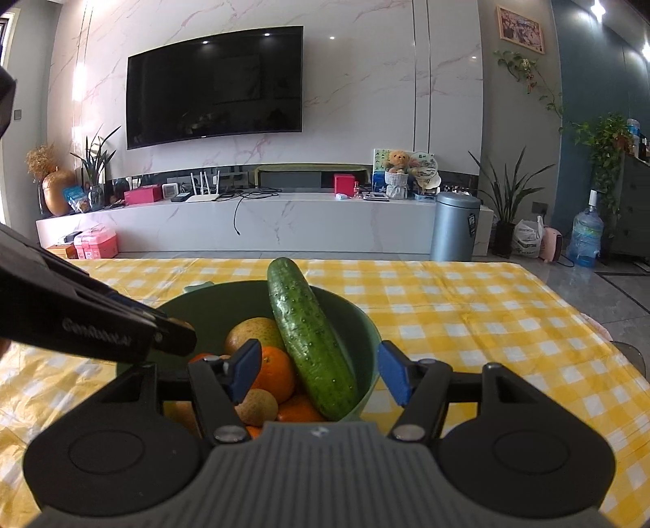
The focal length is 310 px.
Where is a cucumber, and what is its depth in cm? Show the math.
Pixel: (309, 333)
Edge pixels: (286, 349), (333, 328)
Size in the image = sqrt((333 - 286)^2 + (349 - 328)^2) = 51 px
Physical size ≈ 3.8 cm
Distance from the camera = focal length * physical size / size in the image = 310 * 3.8 / 51 = 23.1 cm
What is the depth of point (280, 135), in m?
1.746
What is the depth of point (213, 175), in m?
1.827
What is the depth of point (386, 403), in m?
0.252
